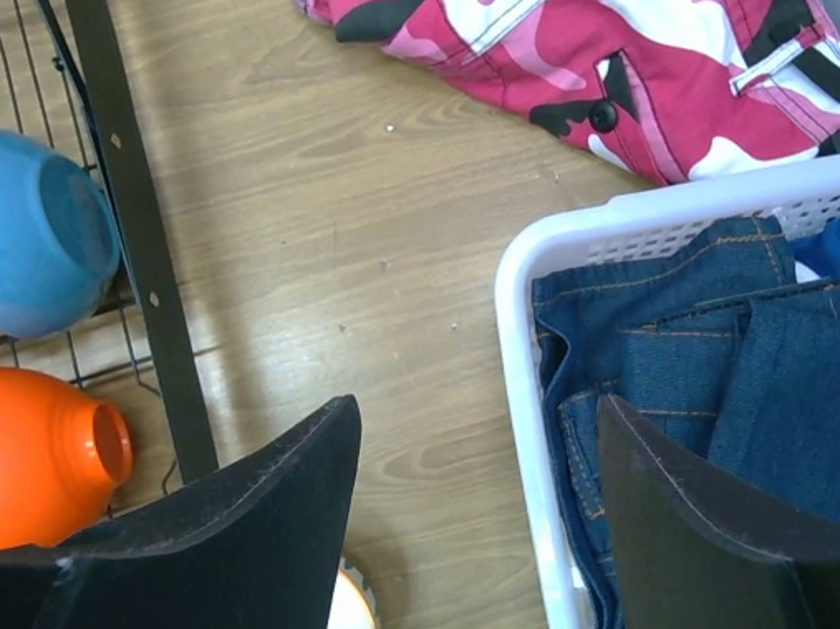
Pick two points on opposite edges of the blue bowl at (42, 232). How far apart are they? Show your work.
True size: about 10.2 cm
Edge pixels: (43, 146), (43, 335)
Size in pixels = 335 - 146 = 189 px
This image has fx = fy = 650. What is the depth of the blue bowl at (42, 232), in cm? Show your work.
Distance from the camera = focal length * true size / size in pixels = 650 * 10.2 / 189 = 35.1 cm
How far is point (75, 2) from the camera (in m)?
0.37
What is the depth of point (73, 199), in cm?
36.2
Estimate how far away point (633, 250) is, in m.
0.34
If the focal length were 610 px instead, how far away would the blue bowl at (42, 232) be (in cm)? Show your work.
Distance from the camera = focal length * true size / size in pixels = 610 * 10.2 / 189 = 32.9 cm
